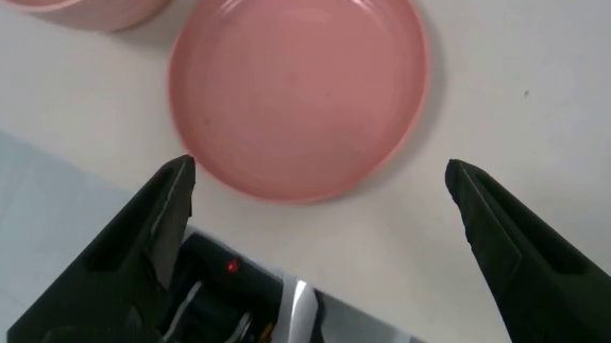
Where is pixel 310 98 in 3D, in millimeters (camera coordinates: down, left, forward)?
(-56, -4, 265)

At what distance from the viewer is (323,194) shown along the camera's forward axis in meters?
0.24

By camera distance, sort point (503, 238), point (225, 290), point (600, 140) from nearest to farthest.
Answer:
point (503, 238), point (600, 140), point (225, 290)

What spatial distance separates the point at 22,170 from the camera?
1289 mm

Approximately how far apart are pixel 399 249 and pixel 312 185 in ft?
0.24

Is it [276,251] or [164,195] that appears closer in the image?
[164,195]

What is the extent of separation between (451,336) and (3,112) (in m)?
0.41

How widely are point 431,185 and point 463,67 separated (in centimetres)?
9.0

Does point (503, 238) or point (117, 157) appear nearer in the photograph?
point (503, 238)

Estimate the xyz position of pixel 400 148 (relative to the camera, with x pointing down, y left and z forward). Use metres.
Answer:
(-0.015, -0.061, 0.227)

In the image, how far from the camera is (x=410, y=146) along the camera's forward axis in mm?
250

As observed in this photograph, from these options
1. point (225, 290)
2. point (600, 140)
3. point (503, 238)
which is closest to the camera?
point (503, 238)

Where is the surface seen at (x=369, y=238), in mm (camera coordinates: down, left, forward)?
(47, -44, 243)

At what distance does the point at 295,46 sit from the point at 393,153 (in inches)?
4.52

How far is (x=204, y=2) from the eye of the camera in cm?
25.7

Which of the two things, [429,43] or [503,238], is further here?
[429,43]

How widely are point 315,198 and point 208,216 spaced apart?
85 millimetres

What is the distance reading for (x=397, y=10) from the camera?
0.24 meters

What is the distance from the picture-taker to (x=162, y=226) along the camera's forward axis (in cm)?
9.3

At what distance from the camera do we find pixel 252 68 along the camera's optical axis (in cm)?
27.0

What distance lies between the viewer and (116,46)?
0.30 m

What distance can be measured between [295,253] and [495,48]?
0.677 ft

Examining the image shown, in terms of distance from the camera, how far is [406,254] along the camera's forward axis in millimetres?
238
